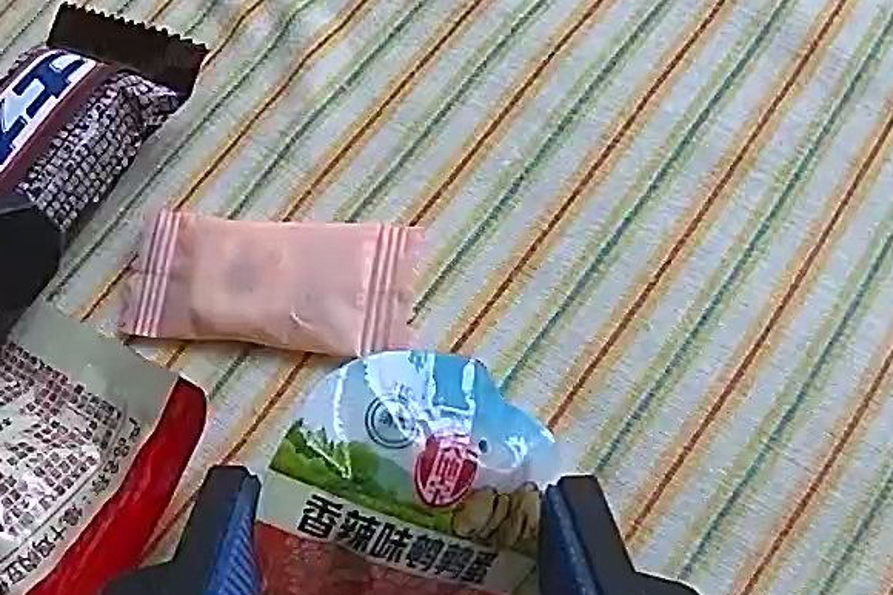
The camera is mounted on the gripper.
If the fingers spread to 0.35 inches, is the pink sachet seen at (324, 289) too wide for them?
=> Yes
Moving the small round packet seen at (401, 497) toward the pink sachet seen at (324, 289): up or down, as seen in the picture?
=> Up
